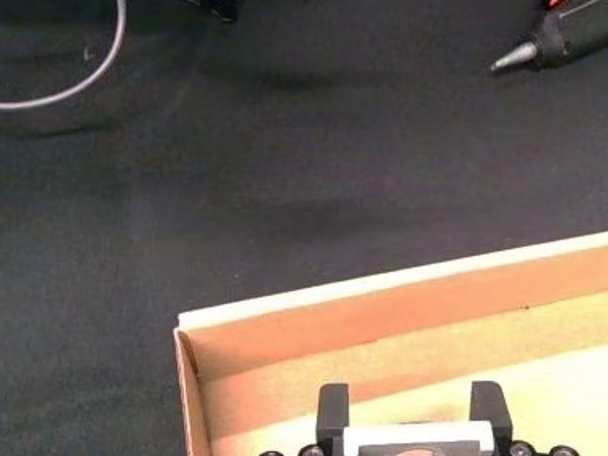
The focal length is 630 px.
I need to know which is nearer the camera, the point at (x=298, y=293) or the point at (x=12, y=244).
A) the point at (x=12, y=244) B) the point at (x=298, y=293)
B) the point at (x=298, y=293)
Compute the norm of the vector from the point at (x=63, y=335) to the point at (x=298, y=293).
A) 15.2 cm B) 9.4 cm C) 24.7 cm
B) 9.4 cm
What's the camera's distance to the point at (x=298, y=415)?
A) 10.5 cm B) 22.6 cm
B) 22.6 cm
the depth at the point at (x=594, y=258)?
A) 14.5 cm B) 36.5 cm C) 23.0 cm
C) 23.0 cm
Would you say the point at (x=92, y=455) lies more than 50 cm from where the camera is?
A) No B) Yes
A) No
